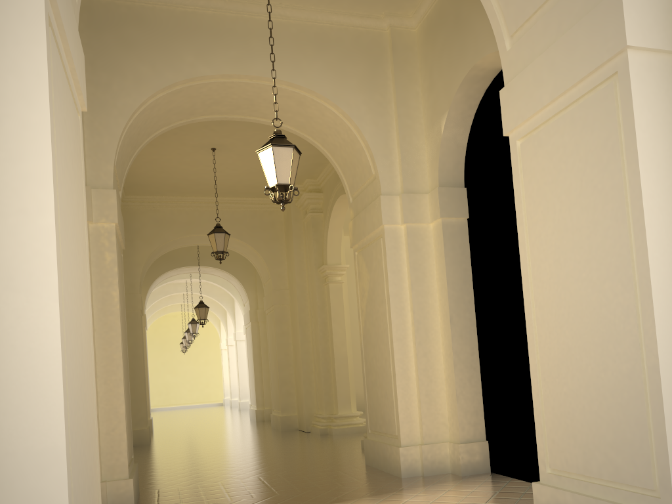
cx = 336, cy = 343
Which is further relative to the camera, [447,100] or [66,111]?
[447,100]

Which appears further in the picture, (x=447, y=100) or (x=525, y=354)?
(x=447, y=100)

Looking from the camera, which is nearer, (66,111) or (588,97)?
(66,111)

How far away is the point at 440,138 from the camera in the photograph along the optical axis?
795 centimetres

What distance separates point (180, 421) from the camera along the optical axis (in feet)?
77.5

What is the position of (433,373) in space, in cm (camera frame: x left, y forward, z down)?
(-138, 815, 42)

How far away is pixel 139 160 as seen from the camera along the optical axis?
12894 mm

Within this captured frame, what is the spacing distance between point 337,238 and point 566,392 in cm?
1043

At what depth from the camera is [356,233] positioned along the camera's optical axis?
30.4ft

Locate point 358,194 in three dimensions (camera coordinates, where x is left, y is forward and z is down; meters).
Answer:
(-0.36, 9.17, -2.38)

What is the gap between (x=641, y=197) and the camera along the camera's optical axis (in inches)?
152

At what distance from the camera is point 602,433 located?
433cm

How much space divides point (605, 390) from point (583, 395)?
24cm

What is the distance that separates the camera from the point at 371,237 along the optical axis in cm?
869

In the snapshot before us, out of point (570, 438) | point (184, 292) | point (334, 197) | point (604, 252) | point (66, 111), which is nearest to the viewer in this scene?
point (66, 111)

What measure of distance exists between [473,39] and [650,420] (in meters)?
5.26

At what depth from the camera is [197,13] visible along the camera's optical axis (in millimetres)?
7646

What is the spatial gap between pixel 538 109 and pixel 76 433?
4.27 meters

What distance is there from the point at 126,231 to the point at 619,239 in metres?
13.7

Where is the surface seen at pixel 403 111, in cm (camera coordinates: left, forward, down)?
(-97, 831, -336)

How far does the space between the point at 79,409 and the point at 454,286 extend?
19.1 feet

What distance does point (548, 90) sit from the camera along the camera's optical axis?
464cm

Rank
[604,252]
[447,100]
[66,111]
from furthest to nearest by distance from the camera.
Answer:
[447,100], [604,252], [66,111]
